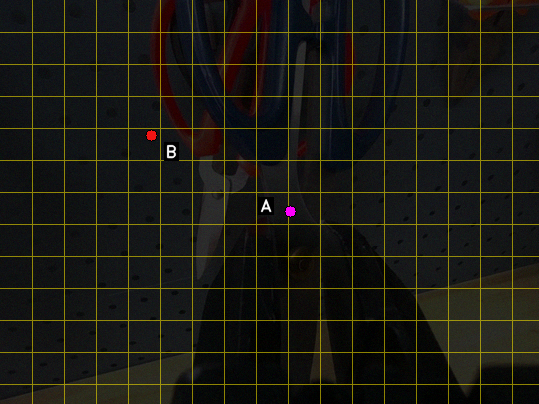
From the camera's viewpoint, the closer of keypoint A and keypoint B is keypoint A.
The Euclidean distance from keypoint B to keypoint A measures 14.9 centimetres.
